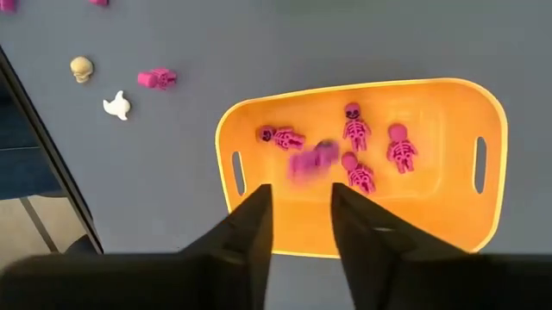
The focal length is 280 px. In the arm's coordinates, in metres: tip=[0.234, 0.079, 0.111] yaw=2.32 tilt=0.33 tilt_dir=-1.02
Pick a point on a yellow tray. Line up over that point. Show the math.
Yellow tray: pixel (362, 86)
Spot straight below the gripper: (335, 138)
Gap right in the picture ≈ 0.017 m
Gap up in the picture ≈ 0.040 m
Picture right, in the arm's axes = (cos(yaw), sin(yaw)) = (cos(2.32), sin(2.32)) = (-0.681, 0.732)
Picture up, in the arm's axes = (-sin(yaw), cos(yaw)) = (-0.732, -0.681)
Move = gap right × picture right + gap up × picture up = 0.017 × (-0.681, 0.732) + 0.040 × (-0.732, -0.681) = (-0.041, -0.015) m
Goal = tip + move = (0.234, 0.079) + (-0.041, -0.015) = (0.193, 0.064) m
Length of the move = √((-0.041)² + (-0.015)²) = 0.044 m
Lined up before the move (within 0.02 m)? 0.044 ≥ 0.02, so no
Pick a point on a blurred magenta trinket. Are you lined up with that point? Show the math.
Blurred magenta trinket: pixel (311, 161)
Spot straight below the gripper: (335, 138)
Gap right in the picture ≈ -0.018 m
Gap up in the picture ≈ -0.020 m
Picture right, in the arm's axes = (cos(yaw), sin(yaw)) = (cos(2.32), sin(2.32)) = (-0.681, 0.732)
Picture up, in the arm's axes = (-sin(yaw), cos(yaw)) = (-0.732, -0.681)
Move = gap right × picture right + gap up × picture up = -0.018 × (-0.681, 0.732) + (-0.020) × (-0.732, -0.681) = (0.027, 0.000) m
Goal = tip + move = (0.234, 0.079) + (0.027, 0.000) = (0.261, 0.079) m
Length of the move = √(0.027² + 0.000²) = 0.027 m
Lined up (within 0.02 m)? 0.027 ≥ 0.02, so no
